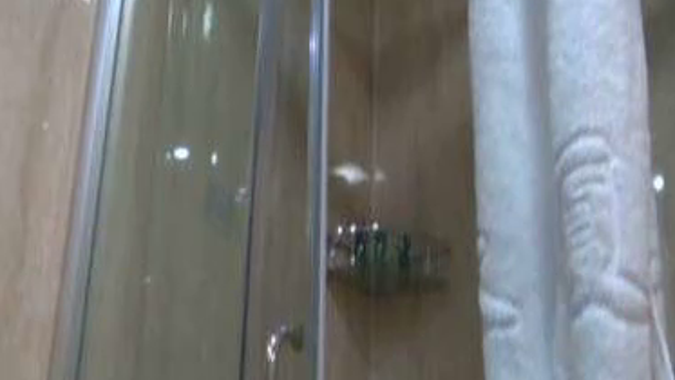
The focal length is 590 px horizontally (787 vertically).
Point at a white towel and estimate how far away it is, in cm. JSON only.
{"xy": [579, 375], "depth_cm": 40.7}
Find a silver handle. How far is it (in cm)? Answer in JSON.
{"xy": [290, 335], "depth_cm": 61.7}
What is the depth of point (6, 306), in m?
0.83
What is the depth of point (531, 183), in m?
0.51
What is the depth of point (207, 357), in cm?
67.7
